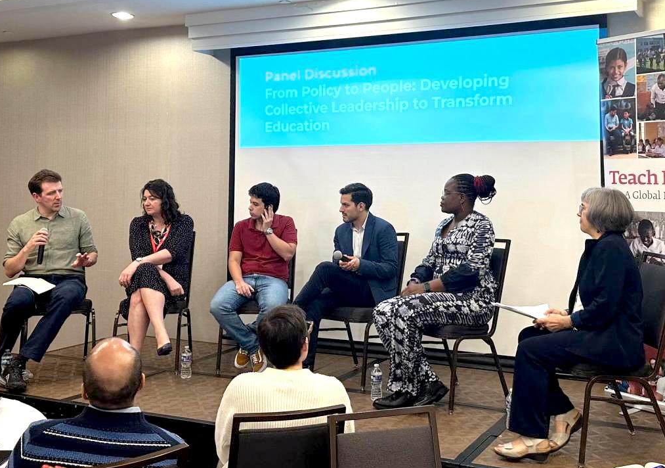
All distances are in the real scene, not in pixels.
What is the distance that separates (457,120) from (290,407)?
125 inches

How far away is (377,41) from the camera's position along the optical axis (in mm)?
5161

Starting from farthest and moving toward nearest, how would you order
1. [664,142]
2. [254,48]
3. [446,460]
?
[254,48] > [664,142] > [446,460]

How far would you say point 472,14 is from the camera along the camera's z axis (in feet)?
15.2

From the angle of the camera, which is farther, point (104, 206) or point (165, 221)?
point (104, 206)

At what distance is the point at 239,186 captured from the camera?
5611 millimetres

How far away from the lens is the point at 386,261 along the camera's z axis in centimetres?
439

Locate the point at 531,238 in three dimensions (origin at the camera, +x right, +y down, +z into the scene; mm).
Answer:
(1274, 27, 4720)

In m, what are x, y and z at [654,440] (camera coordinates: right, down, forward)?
(1.46, 0.94, 3.36)

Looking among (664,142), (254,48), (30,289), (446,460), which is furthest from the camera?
(254,48)

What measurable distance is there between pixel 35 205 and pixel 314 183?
8.62 ft

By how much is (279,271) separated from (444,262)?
113cm

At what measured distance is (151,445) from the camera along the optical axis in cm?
179

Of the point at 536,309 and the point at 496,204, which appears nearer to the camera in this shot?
the point at 536,309

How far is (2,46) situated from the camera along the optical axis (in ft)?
21.6

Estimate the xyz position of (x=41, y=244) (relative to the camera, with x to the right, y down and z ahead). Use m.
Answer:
(-1.79, 0.07, 4.52)

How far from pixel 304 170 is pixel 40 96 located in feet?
8.68

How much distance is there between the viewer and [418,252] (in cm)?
504

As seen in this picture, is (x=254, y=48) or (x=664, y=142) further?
(x=254, y=48)

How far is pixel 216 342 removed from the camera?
5.76 m

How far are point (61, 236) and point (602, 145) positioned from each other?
3367 mm

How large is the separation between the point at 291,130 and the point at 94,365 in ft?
12.3

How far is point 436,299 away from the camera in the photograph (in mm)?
3835
